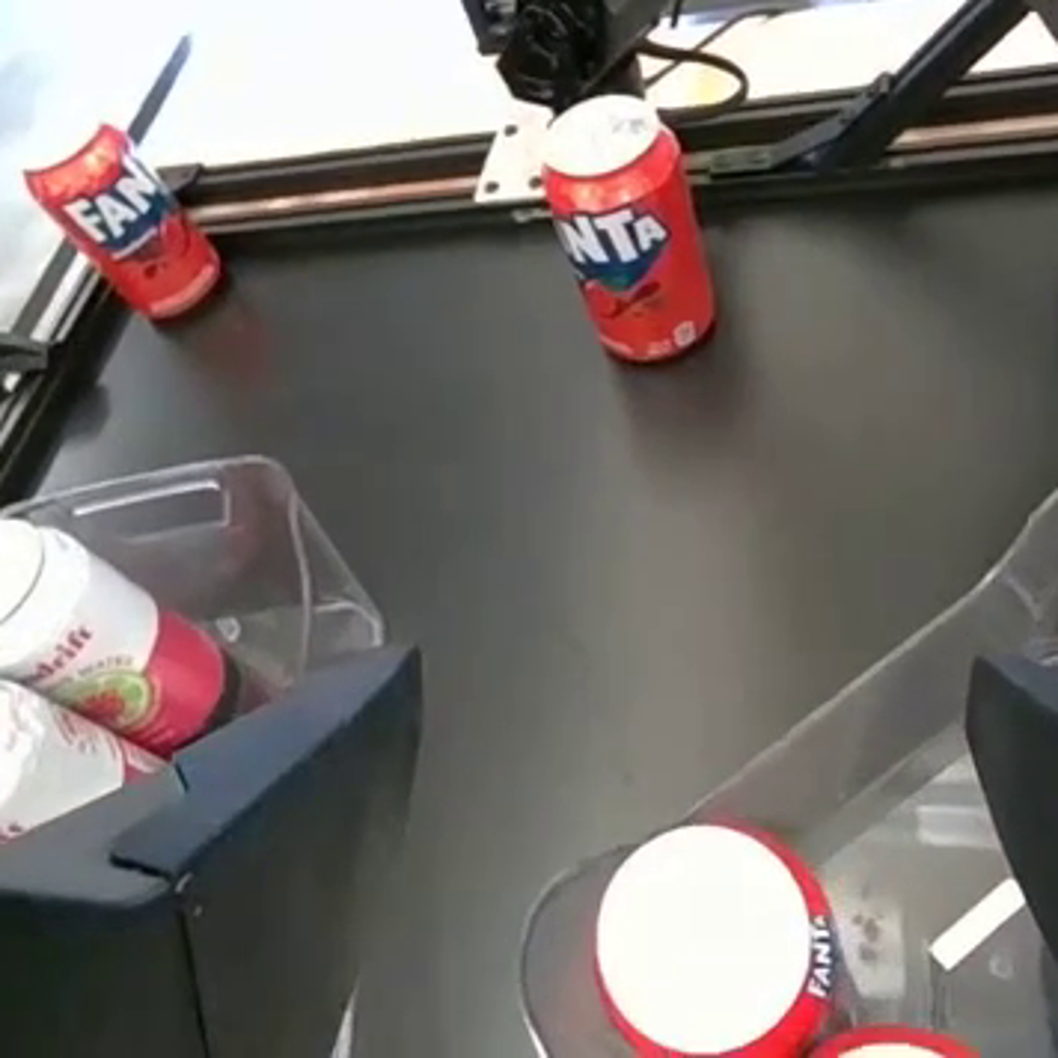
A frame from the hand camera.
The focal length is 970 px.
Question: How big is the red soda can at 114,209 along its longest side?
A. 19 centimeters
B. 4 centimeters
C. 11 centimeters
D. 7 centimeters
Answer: C.

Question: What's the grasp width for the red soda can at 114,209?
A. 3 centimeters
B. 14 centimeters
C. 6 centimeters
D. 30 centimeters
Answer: C.

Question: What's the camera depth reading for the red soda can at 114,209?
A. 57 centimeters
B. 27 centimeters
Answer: A.

